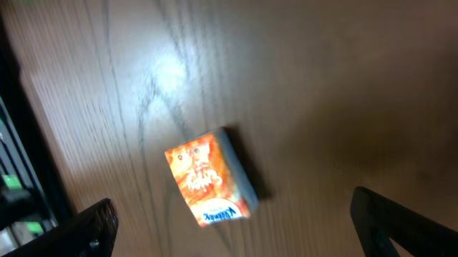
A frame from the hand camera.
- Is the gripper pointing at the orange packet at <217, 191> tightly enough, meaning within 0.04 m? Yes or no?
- no
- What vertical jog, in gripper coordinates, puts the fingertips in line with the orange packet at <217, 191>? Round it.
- down by 2 in
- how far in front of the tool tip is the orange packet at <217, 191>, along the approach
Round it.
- about 3 in
